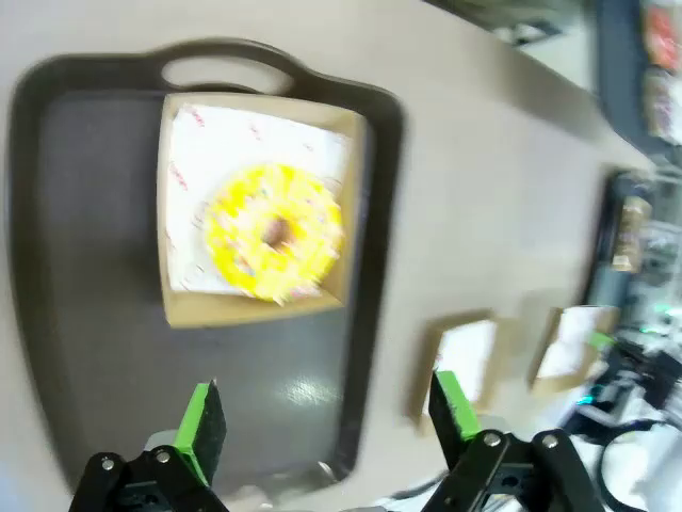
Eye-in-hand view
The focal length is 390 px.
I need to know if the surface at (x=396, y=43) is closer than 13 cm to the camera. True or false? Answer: False.
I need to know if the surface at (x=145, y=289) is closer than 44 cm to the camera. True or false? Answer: True.
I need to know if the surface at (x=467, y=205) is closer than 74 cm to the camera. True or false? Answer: True.
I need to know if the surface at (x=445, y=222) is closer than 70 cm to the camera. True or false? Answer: True.
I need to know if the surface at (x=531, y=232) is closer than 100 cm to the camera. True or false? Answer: True.
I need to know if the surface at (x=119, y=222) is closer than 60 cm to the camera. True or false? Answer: True.
